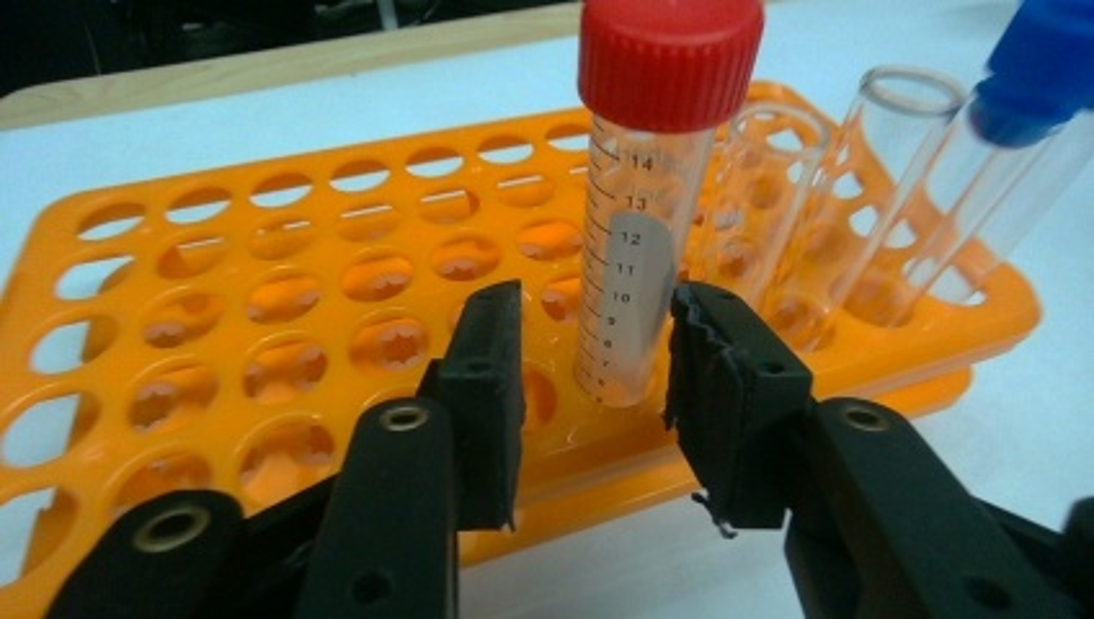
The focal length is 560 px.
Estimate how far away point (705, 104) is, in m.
0.06
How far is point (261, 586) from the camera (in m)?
0.06
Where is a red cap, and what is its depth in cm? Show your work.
Location: (666, 58)
Edge pixels: (579, 65), (752, 65)
Size in the image = 752 - 579 = 173 px
Actual size: about 2.0 cm
Depth = focal length * actual size / size in the image = 560 * 2.0 / 173 = 6.5 cm
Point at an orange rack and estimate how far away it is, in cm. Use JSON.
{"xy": [238, 295], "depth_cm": 13.6}
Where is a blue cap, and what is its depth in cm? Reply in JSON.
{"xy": [1035, 91], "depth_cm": 8.5}
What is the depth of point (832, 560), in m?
0.07
